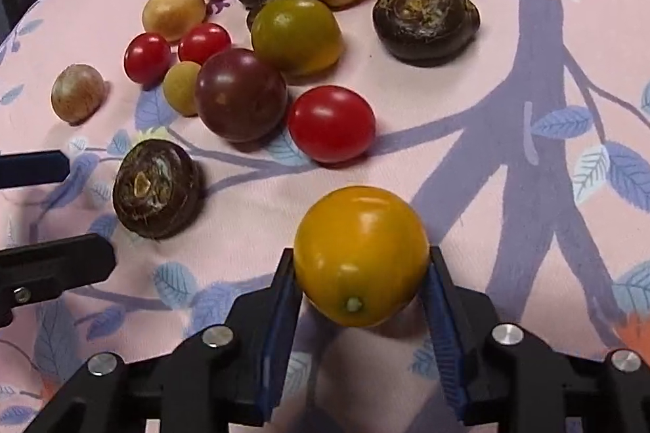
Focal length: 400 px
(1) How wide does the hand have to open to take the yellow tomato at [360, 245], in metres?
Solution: Approximately 0.036 m
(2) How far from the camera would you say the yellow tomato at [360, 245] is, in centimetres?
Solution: Approximately 9.5 cm
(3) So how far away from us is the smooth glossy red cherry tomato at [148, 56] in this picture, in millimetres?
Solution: Approximately 209 mm
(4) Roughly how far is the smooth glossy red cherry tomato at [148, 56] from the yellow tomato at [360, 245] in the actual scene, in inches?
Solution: Approximately 7.4 in
